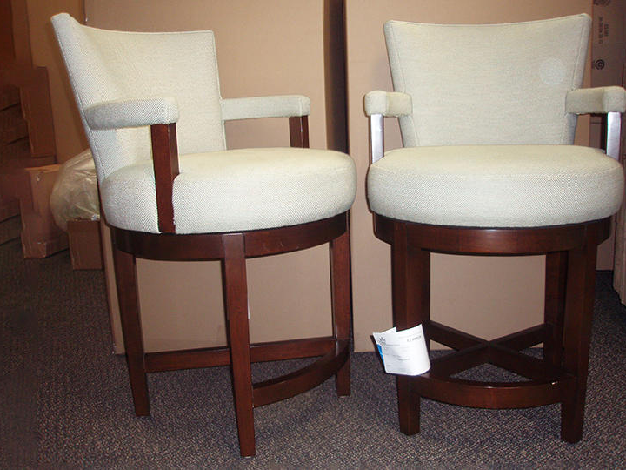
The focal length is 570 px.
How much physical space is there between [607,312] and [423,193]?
1.30 m

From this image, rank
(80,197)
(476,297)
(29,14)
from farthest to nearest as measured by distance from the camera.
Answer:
(29,14) > (80,197) > (476,297)

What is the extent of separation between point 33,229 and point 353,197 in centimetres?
236

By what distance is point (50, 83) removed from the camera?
12.1 feet

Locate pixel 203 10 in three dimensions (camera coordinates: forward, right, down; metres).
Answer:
(1.65, -0.31, -0.64)

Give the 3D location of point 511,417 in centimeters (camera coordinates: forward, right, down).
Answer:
(139, 49, 45)

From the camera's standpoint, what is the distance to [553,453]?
122cm

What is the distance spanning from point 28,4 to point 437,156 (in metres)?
3.38

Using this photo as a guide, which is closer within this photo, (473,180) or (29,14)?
(473,180)

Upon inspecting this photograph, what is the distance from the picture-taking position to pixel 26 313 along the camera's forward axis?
2.31m

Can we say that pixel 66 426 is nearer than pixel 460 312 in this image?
Yes

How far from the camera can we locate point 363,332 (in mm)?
1796

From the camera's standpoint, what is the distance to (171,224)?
1.11 metres

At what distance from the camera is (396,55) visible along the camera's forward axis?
148 cm

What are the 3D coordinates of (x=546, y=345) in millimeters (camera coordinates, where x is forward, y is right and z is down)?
(1512, 632, 300)

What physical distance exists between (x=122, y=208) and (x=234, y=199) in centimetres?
25

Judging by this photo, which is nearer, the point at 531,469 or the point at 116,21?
the point at 531,469

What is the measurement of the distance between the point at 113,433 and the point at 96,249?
1606 mm

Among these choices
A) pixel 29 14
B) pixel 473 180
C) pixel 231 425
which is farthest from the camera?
pixel 29 14

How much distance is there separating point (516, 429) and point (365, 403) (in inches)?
15.0

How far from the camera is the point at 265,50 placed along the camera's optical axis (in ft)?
5.46

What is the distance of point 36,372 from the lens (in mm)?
1773

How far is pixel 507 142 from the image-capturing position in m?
1.51
